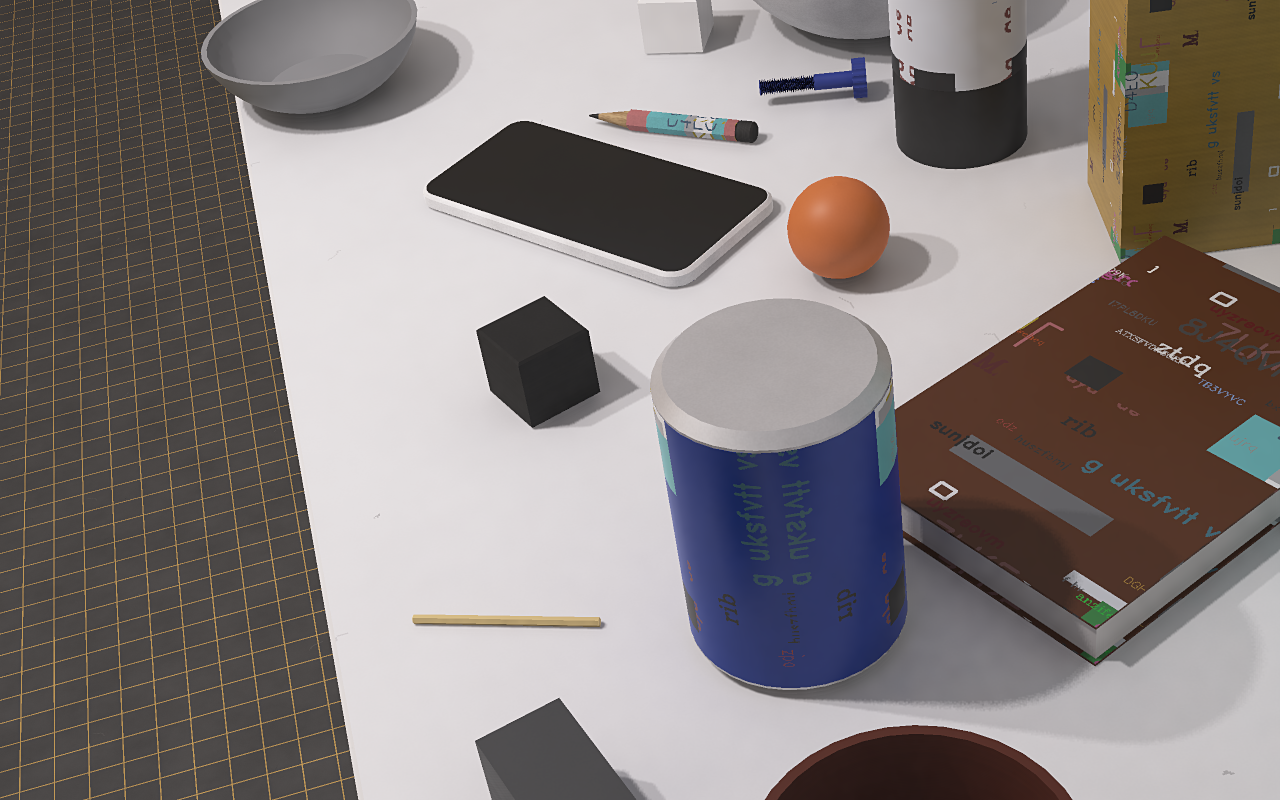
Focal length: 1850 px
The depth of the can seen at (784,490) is 54.5 centimeters.
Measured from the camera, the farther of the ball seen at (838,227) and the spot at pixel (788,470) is the ball seen at (838,227).
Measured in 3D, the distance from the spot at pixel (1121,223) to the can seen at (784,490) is 27.4 centimeters.
